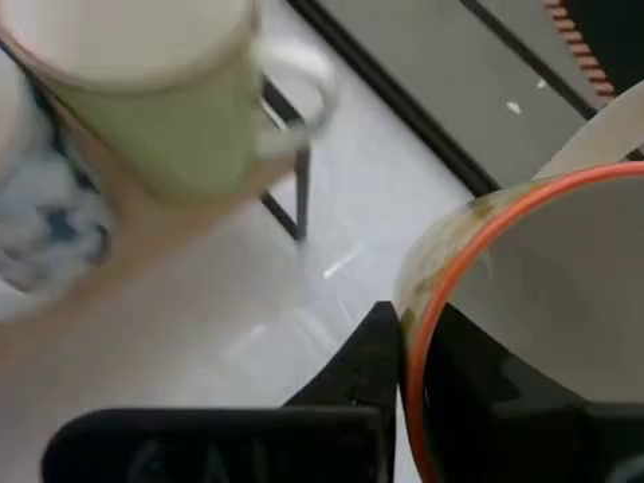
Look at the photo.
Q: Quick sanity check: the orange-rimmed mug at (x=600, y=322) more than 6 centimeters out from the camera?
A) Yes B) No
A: A) Yes
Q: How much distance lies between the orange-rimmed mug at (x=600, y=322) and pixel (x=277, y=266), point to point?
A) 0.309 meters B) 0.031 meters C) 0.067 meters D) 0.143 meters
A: A) 0.309 meters
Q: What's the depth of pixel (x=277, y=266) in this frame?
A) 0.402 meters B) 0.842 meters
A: A) 0.402 meters
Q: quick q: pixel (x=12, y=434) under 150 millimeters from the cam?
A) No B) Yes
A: A) No
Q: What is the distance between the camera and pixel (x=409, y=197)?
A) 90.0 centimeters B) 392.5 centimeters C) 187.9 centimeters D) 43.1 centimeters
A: D) 43.1 centimeters
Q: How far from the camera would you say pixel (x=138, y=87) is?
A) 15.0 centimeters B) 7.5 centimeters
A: A) 15.0 centimeters
